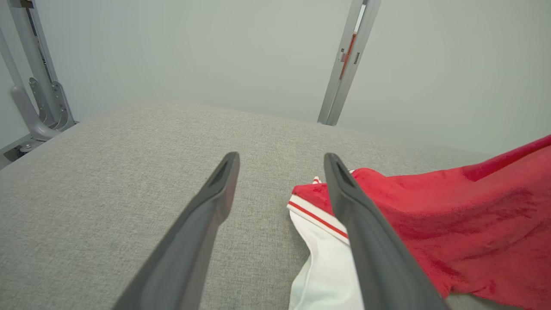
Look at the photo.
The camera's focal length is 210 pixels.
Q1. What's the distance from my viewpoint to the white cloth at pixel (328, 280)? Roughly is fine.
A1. approximately 7 inches

